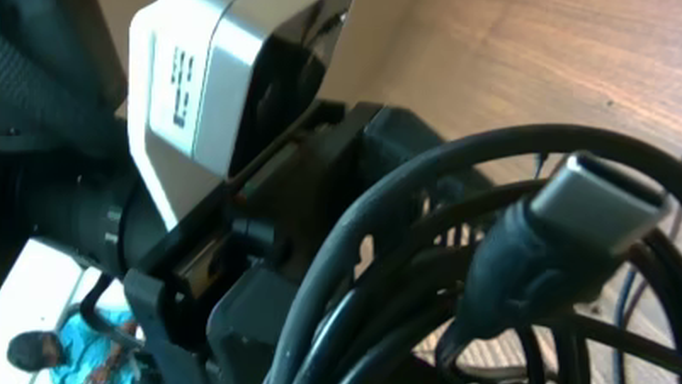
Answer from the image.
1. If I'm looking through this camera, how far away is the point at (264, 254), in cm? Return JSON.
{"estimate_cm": 14.4}
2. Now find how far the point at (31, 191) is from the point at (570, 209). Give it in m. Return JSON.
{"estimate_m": 0.184}
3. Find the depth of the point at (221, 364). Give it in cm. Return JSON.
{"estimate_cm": 12.4}
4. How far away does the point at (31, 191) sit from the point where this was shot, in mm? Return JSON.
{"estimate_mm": 190}
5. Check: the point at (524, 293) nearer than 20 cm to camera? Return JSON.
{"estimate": true}
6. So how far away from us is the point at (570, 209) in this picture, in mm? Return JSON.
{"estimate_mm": 74}
